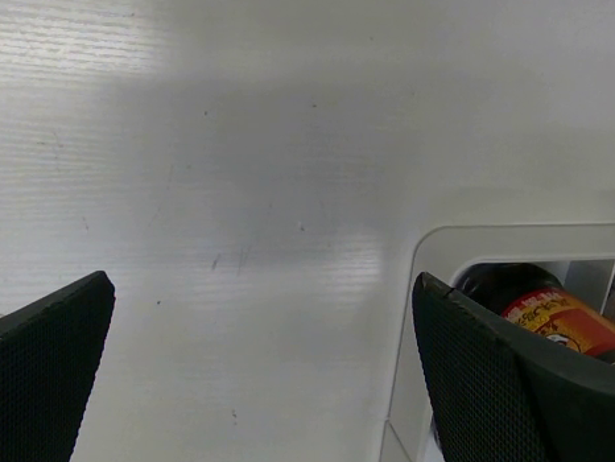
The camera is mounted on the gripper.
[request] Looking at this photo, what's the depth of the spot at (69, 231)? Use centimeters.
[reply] It's about 25.1 cm away.
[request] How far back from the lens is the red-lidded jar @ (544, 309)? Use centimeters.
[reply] 26.5 cm from the camera.
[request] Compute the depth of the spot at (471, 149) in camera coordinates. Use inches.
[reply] Around 11.3 in.
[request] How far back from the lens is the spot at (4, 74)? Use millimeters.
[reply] Somewhere near 219 mm.
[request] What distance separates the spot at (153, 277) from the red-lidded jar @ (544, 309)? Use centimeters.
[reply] It comes to 20.0 cm.
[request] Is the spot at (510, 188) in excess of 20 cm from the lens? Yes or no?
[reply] yes
